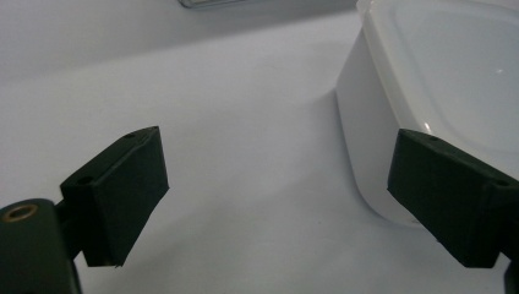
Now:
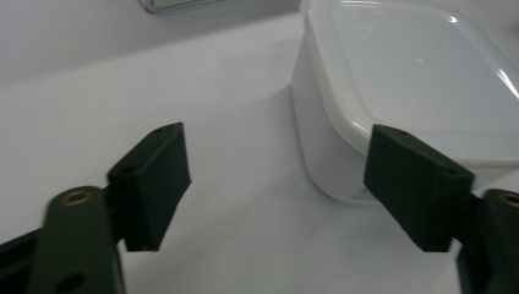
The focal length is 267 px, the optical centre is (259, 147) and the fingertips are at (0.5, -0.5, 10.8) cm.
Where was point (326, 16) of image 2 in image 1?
[392, 16]
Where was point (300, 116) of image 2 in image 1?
[348, 125]
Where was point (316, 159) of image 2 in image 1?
[366, 175]
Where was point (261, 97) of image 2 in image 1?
[302, 101]
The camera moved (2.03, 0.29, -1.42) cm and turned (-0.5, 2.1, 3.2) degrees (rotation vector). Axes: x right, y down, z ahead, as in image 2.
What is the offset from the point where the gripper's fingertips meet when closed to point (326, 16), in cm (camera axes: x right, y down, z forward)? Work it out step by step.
Same point in image 1: (392, 16)
Lens distortion: small
Without the rotation = (392, 16) rotated by (0.5, -2.1, -3.2) degrees = (373, 8)
Parallax in x = 373 - 326 = 47 px
Pixels from centre = 373 - 259 = 114 px
Depth = (focal length * move right - pixels from centre * move ahead) / parallax = (267 * 2.03 - 114 * (-1.42)) / 47 = (542.01 - (-161.88)) / 47 = 703.89 / 47 = 15.0 cm
Right of the camera = (x - centre x) * depth / focal length = (326 - 259) * 15.0 / 267 = 3.8 cm
Down from the camera = (y - centre y) * depth / focal length = (16 - 147) * 15.0 / 267 = -7.4 cm
From the fingertips = (right, down, depth) - fingertips = (3.8, -7.4, 15.0) - (0.5, -0.5, 10.8) = (3.3, -6.9, 4.2) cm
Would the fingertips close on that exact spot? no
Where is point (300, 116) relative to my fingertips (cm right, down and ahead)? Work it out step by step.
Same point in image 1: (348, 125)
Lens distortion: small
Without the rotation = (348, 125) rotated by (0.5, -2.1, -3.2) degrees = (336, 118)
Parallax in x = 336 - 300 = 36 px
Pixels from centre = 336 - 259 = 77 px
Depth = (focal length * move right - pixels from centre * move ahead) / parallax = (267 * 2.03 - 77 * (-1.42)) / 36 = (542.01 - (-109.34)) / 36 = 651.35 / 36 = 18.1 cm
Right of the camera = (x - centre x) * depth / focal length = (300 - 259) * 18.1 / 267 = 2.8 cm
Down from the camera = (y - centre y) * depth / focal length = (116 - 147) * 18.1 / 267 = -2.1 cm
From the fingertips = (right, down, depth) - fingertips = (2.8, -2.1, 18.1) - (0.5, -0.5, 10.8) = (2.3, -1.6, 7.3) cm
Would the fingertips close on that exact spot? no
